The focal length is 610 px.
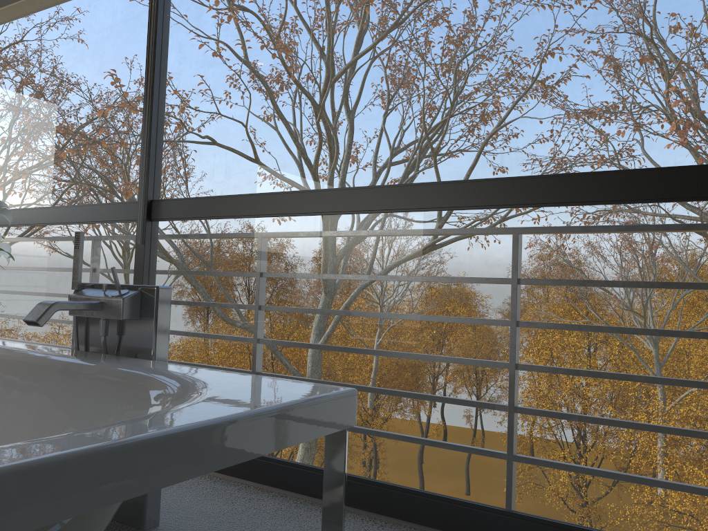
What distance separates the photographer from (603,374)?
476cm

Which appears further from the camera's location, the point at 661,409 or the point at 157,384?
the point at 661,409

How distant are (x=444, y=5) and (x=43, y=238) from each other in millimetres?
5030

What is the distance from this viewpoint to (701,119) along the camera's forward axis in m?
13.1

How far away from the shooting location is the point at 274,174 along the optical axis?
12334 mm

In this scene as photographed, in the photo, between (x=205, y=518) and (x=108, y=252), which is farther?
(x=108, y=252)

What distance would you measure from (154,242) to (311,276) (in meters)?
1.60

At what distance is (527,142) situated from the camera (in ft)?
11.5

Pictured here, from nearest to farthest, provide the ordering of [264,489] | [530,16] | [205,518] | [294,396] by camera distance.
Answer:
[294,396]
[205,518]
[264,489]
[530,16]

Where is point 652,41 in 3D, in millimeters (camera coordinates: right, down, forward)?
(6215, -4546, 12772)

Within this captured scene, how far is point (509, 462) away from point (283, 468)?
2.90 metres

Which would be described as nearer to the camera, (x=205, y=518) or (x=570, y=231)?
(x=205, y=518)

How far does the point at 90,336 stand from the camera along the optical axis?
197cm

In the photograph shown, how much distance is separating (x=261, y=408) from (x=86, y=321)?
112cm

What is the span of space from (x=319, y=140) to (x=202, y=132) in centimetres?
775

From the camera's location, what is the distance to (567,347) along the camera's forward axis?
48007 millimetres

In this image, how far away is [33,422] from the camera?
164 centimetres

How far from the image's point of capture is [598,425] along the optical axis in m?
45.9

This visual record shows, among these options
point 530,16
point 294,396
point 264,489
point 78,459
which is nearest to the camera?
point 78,459

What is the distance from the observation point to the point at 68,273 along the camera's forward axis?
181 inches

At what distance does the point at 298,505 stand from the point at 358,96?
1432 cm

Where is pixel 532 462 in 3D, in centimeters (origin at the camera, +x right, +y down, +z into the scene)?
(132, 151, 456)

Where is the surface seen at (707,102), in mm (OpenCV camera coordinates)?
(1888, -837, 3274)
